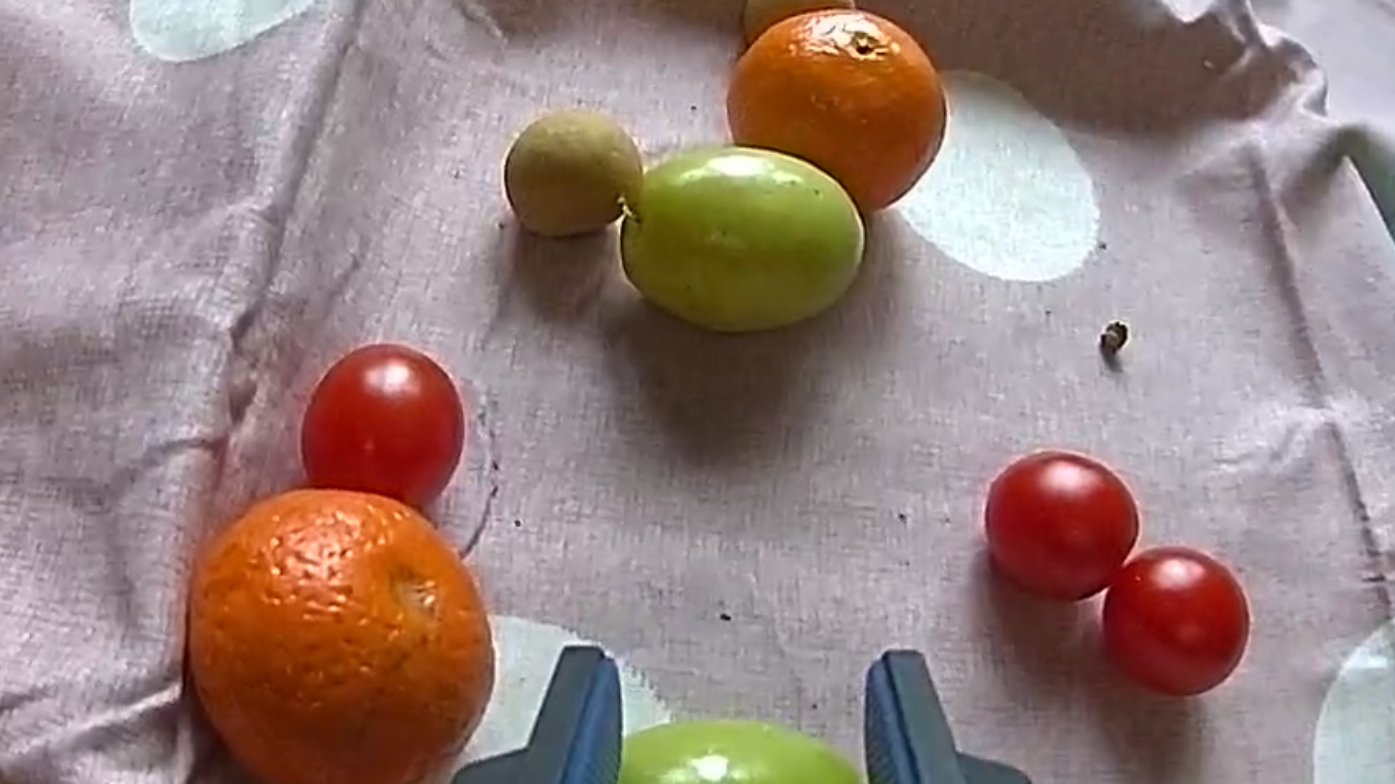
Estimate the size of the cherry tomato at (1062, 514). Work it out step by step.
Actual size ≈ 2.7 cm
Endpoints: (1031, 591), (1086, 458)
Size in pixels = √((1086 − 1031)² + (591 − 458)²) = 144 px
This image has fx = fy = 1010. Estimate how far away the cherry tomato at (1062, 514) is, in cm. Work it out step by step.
Depth = focal length × actual size ÷ size in pixels = 1010 × 2.7 ÷ 144 = 18.9 cm
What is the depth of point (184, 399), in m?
0.123
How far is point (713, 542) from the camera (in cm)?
17.5
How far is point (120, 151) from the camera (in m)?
0.153
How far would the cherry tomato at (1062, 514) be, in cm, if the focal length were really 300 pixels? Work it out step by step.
Depth = focal length × actual size ÷ size in pixels = 300 × 2.7 ÷ 144 = 5.6 cm
